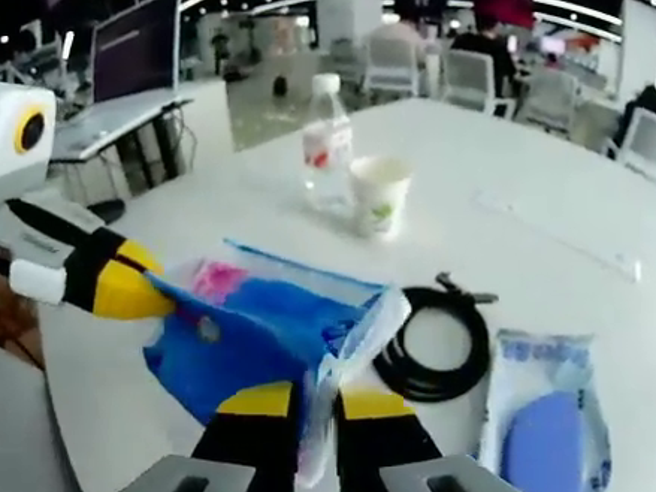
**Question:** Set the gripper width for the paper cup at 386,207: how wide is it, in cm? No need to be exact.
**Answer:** 6 centimetres

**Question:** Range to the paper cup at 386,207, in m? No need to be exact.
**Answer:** 0.33 metres

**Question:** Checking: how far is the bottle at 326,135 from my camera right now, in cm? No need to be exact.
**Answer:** 36 centimetres

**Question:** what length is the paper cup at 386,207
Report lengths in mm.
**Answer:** 96 millimetres

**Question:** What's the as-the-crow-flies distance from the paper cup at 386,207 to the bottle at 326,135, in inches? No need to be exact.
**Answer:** 4 inches

